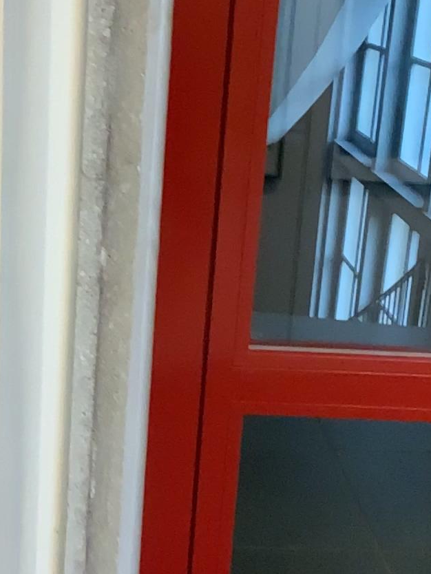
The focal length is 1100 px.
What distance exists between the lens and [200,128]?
4.60ft

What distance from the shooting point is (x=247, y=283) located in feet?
5.03

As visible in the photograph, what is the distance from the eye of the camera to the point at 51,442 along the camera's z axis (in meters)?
1.45

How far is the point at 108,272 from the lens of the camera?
1370 millimetres

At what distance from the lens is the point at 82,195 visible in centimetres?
134

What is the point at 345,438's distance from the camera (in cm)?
388

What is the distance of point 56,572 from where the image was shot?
151 cm

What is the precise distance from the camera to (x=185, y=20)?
1.36m

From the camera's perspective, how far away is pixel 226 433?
5.08 feet
